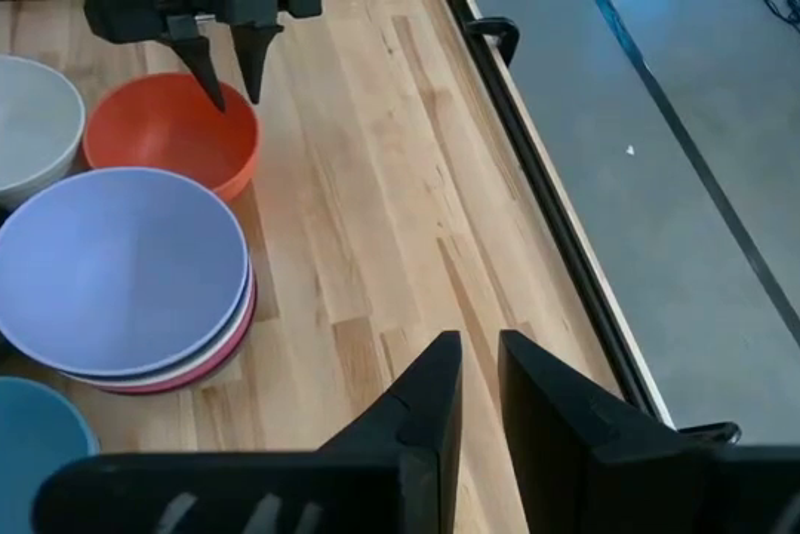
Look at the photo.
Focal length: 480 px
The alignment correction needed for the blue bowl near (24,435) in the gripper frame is 33.0 cm left and 19.1 cm down.
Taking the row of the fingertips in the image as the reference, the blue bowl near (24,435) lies below it.
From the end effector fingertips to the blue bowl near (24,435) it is 43.0 cm.
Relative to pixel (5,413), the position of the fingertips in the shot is higher.
